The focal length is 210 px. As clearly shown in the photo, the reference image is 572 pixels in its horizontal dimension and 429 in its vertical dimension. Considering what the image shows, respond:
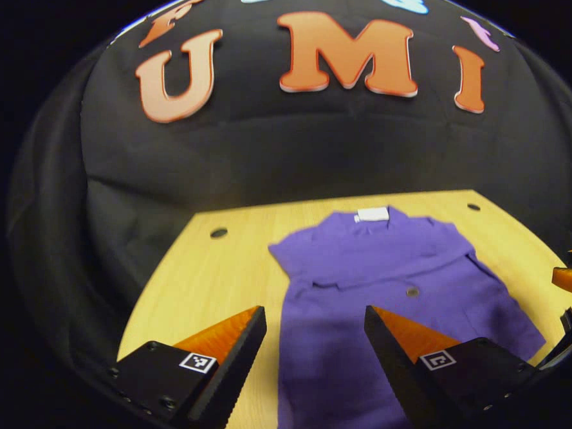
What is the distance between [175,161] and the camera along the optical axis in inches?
22.79

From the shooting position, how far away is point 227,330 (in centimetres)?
10.1

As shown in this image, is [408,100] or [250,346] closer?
[250,346]

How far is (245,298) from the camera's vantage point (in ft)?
1.129

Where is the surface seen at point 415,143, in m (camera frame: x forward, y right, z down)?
(0.518, 0.396, -0.265)

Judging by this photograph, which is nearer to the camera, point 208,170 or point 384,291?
point 384,291

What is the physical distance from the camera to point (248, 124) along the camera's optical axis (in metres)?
0.523

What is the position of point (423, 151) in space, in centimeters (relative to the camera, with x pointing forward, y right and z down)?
(52.7, 43.4, -24.1)

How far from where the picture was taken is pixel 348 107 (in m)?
0.475

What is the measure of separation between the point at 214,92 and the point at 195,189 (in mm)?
352

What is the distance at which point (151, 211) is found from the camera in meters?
0.677

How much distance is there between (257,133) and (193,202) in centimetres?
34.2

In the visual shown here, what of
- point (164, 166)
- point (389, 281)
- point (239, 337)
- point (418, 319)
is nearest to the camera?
point (239, 337)

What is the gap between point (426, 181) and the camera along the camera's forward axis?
23.49 inches

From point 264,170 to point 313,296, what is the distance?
0.437 metres

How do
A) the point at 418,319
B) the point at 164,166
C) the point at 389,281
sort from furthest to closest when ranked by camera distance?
the point at 164,166, the point at 389,281, the point at 418,319

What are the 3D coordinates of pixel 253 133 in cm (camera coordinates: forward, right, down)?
(53.9, -9.8, -26.0)

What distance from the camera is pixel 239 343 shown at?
0.088 m

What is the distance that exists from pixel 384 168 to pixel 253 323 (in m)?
0.630

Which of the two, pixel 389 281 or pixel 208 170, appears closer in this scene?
pixel 389 281

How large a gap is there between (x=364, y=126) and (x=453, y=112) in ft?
0.955

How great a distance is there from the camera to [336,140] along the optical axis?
544 mm

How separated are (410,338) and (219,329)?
0.362 feet
